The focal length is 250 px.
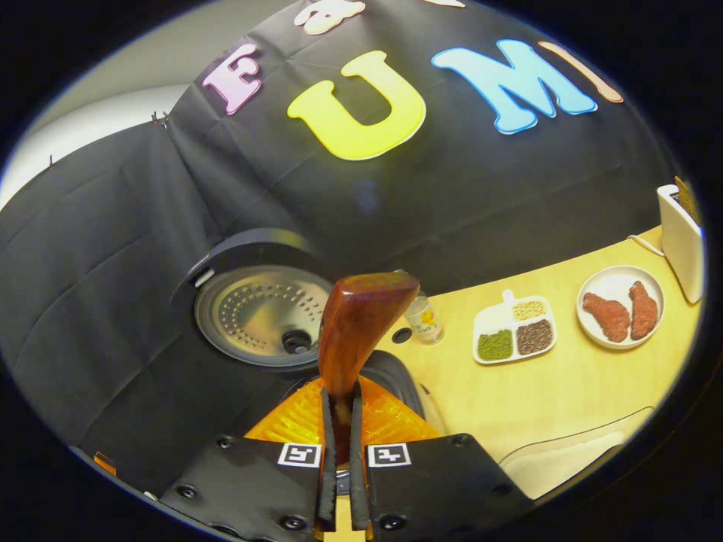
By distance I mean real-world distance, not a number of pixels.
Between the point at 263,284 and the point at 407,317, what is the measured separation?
31.2 cm

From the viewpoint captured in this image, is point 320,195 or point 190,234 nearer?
point 320,195

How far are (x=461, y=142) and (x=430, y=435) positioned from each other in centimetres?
57.6

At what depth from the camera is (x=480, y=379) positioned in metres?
0.332

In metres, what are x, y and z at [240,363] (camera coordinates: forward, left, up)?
(0.276, 0.162, -0.142)

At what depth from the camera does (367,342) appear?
0.305 feet

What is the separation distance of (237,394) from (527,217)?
1.179 metres

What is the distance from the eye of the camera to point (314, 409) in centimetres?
9.5

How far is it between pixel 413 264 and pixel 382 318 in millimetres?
567

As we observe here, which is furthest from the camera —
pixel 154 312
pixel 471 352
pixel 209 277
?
pixel 154 312

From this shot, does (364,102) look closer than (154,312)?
Yes

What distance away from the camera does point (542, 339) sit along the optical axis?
0.310m

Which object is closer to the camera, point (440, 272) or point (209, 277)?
point (209, 277)

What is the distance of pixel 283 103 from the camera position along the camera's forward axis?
46.0 cm

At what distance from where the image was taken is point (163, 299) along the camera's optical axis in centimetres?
76.1

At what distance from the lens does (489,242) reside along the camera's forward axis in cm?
53.1

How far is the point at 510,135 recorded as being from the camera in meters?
0.376

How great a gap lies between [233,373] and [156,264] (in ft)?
2.047

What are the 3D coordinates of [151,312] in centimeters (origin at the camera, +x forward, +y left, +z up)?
(69.6, 85.7, -18.8)

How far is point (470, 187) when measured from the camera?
0.484 m

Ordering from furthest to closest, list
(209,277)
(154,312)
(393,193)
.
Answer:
1. (154,312)
2. (393,193)
3. (209,277)

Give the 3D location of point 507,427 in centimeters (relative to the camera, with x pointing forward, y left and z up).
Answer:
(21.5, -21.0, -24.1)

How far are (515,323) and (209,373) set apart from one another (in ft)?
3.379
